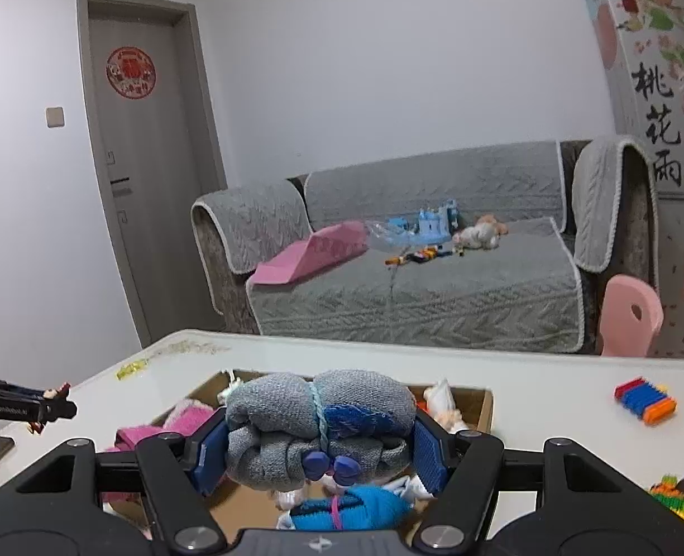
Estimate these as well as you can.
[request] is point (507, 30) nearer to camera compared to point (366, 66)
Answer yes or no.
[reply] yes
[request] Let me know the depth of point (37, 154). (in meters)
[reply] 1.29
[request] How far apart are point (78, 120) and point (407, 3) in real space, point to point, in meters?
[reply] 1.54
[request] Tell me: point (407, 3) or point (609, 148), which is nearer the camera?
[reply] point (609, 148)
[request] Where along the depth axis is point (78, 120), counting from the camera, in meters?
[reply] 1.45
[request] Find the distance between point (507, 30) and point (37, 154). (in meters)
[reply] 1.98
